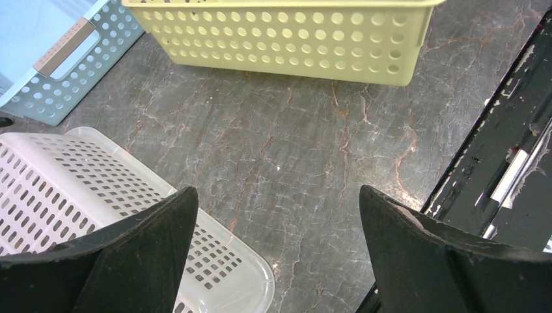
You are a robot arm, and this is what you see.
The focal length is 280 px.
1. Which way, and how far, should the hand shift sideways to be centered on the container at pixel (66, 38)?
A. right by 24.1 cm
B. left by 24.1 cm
B
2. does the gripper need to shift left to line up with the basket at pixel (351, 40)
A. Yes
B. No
B
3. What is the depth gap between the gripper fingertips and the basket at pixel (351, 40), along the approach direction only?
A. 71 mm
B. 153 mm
B
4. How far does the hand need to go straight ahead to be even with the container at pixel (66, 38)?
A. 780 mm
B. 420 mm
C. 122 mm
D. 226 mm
D
